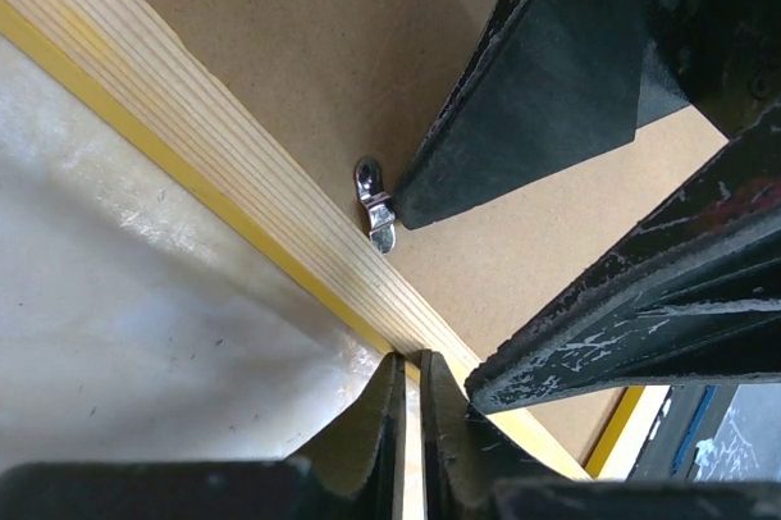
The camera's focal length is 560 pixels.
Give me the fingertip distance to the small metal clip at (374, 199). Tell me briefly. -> The straight-line distance between the gripper tips and the small metal clip at (374, 199) is 1.8in.
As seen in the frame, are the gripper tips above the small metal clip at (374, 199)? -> No.
